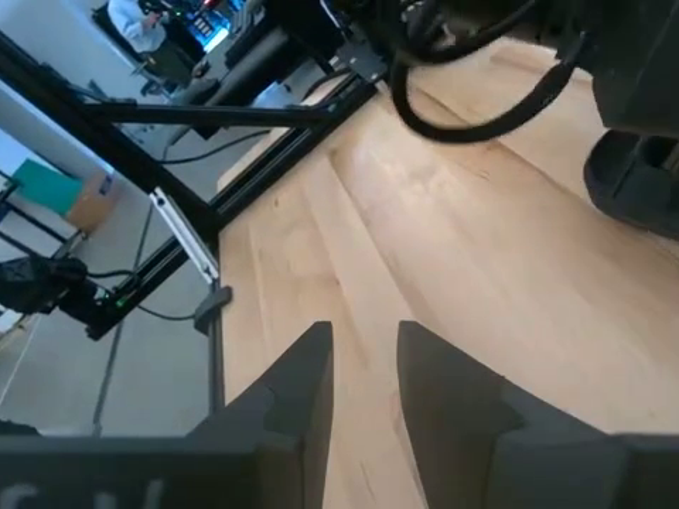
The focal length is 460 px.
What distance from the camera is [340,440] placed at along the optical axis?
31.4 centimetres

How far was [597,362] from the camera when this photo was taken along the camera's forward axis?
0.789ft

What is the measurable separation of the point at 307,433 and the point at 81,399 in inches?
112.98

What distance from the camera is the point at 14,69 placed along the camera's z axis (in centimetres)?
49.4

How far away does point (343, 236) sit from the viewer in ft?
1.514

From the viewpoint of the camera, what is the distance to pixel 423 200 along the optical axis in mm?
415

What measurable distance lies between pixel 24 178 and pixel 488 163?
4569mm

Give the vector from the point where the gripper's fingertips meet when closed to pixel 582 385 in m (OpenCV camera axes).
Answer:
(0.118, 0.048, 0.130)

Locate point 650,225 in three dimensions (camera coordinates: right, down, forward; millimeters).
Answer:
(174, -16, 260)

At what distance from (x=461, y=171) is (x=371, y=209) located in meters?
0.096

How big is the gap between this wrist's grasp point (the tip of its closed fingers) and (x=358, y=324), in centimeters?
26.5

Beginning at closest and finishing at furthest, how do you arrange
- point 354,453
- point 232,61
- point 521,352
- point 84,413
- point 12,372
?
point 521,352 → point 354,453 → point 232,61 → point 84,413 → point 12,372

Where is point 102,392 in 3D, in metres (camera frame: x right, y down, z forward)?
(-1.229, 0.715, 2.331)

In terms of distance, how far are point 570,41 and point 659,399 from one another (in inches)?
6.61

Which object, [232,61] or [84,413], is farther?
[84,413]

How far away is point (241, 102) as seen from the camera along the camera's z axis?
977 mm

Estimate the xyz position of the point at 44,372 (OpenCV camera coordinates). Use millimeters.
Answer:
(-2034, 814, 3084)

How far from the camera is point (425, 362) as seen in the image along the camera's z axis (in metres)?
0.085

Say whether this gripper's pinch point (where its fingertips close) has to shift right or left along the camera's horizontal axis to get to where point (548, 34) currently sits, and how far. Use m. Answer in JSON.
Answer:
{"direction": "right", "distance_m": 0.088}

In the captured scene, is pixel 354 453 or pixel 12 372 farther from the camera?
pixel 12 372

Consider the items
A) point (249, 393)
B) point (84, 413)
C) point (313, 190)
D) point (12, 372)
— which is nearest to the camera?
point (249, 393)

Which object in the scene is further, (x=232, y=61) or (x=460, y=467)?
(x=232, y=61)

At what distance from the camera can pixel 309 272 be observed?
46.2 cm

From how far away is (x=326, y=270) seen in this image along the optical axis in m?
0.446

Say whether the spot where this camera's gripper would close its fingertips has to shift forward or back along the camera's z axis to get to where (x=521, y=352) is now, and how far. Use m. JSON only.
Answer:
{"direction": "forward", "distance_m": 0.161}

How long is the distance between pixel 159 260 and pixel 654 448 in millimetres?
735

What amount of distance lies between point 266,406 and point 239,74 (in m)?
0.994
